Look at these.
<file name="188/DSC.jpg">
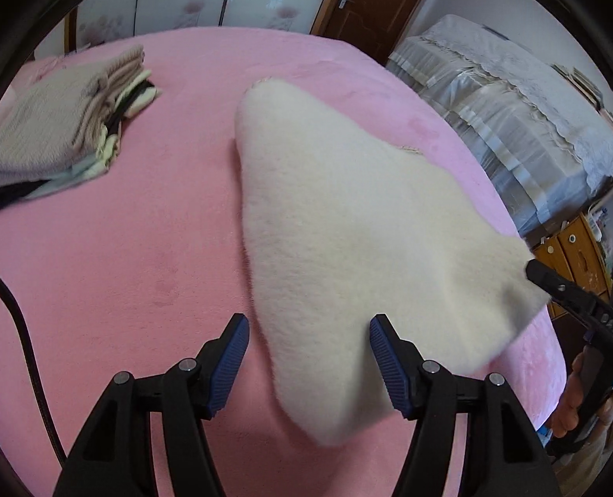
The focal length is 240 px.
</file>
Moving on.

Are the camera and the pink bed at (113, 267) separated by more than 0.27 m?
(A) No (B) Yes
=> A
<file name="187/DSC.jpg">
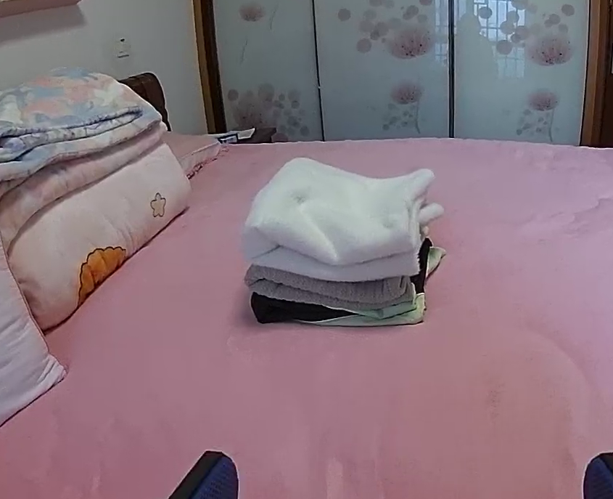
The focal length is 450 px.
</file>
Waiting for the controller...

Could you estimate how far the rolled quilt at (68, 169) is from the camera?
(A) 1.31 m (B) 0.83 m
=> B
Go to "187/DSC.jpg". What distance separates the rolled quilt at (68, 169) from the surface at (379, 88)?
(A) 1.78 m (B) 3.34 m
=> A
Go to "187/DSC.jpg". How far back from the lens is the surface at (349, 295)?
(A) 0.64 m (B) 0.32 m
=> A
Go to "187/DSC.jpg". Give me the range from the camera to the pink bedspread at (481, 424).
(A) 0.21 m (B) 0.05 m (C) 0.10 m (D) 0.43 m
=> D
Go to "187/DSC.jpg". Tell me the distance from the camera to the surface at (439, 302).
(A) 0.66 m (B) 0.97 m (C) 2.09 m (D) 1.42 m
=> A
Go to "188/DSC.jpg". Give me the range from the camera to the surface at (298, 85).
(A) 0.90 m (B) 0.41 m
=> B
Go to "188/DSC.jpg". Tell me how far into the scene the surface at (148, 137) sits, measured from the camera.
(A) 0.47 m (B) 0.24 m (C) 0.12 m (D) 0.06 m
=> B
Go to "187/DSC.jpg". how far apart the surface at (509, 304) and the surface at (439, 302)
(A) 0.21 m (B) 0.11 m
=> B
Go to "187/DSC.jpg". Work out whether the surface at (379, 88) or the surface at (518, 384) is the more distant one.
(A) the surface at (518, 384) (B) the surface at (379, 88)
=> B
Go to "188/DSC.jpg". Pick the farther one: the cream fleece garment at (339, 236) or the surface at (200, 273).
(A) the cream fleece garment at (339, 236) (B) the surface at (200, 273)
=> B
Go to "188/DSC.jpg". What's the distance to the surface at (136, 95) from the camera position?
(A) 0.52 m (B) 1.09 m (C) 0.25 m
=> C
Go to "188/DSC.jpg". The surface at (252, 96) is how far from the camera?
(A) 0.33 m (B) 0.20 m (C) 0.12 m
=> B
